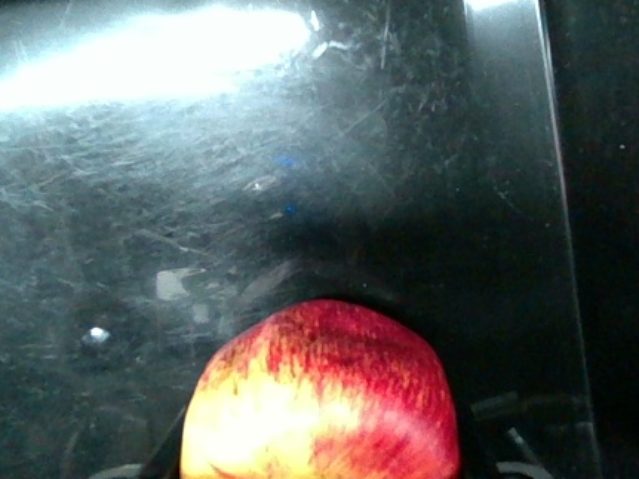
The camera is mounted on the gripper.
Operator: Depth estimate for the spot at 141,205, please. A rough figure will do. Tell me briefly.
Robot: The camera is 0.17 metres from the spot at 141,205.
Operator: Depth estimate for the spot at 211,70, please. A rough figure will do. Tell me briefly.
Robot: The camera is 0.17 metres from the spot at 211,70.
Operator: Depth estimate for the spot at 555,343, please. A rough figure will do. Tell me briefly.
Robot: The camera is 0.18 metres from the spot at 555,343.
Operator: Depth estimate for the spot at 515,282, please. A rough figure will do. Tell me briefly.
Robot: The camera is 0.18 metres from the spot at 515,282.
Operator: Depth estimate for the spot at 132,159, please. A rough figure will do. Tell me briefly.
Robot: The camera is 0.17 metres from the spot at 132,159.
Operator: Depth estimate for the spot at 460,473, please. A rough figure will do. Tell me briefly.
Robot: The camera is 0.12 metres from the spot at 460,473.
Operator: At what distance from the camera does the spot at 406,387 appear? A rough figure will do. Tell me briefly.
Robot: 0.13 metres, roughly.
